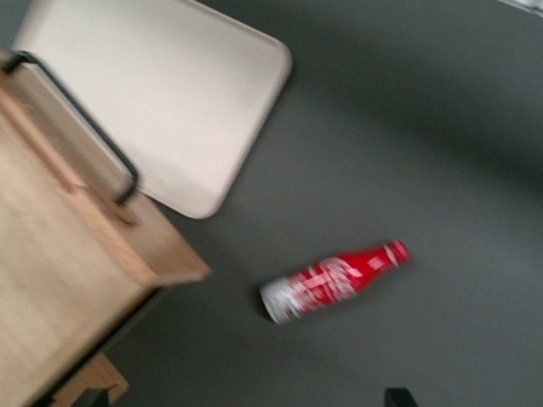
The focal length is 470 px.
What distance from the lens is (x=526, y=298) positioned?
0.585 m

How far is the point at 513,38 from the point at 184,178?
46.7 centimetres

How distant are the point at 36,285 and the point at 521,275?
55.7 centimetres

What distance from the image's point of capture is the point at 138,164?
0.668 metres

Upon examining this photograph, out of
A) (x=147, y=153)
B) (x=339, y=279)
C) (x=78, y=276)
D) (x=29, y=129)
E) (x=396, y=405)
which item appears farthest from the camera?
(x=147, y=153)

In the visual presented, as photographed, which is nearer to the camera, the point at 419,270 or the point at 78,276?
the point at 78,276

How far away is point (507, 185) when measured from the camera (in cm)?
59.7

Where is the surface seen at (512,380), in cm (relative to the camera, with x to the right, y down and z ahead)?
(30.9, 22.8, 58.1)

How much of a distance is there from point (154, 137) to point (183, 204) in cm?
10.4

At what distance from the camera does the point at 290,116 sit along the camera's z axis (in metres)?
0.642

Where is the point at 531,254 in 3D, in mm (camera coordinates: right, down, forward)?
(330, 66, 587)

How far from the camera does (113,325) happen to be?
1.070ft

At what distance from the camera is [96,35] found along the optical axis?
688 millimetres

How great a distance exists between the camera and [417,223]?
2.000 ft

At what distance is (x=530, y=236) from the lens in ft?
1.931

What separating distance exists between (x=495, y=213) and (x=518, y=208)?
0.029 metres

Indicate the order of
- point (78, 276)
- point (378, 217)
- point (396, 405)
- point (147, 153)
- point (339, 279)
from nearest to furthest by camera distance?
1. point (396, 405)
2. point (78, 276)
3. point (339, 279)
4. point (378, 217)
5. point (147, 153)

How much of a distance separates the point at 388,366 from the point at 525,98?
0.387 metres

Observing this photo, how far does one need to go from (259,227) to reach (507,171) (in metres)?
0.328

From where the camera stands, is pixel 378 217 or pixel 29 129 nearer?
pixel 29 129

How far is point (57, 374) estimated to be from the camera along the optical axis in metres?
0.328

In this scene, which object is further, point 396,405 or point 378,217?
point 378,217

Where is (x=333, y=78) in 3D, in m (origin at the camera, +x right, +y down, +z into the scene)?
(0.083, -0.167, 0.636)
